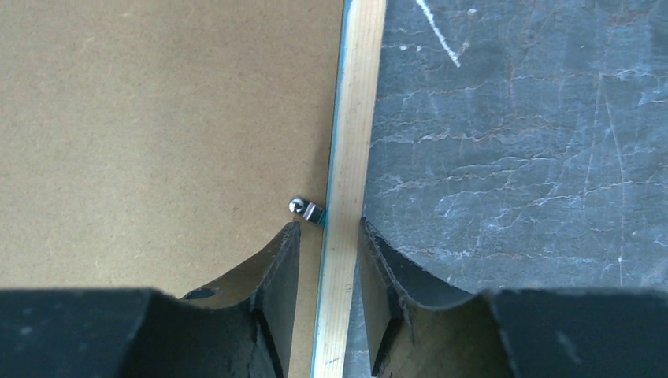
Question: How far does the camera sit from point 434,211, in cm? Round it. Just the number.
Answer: 17

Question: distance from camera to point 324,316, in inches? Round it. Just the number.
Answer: 6

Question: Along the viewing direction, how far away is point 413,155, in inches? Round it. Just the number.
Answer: 6

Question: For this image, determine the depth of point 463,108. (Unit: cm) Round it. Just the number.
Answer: 16

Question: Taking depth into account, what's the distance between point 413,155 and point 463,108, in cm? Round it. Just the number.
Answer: 3

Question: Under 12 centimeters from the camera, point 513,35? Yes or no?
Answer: No.

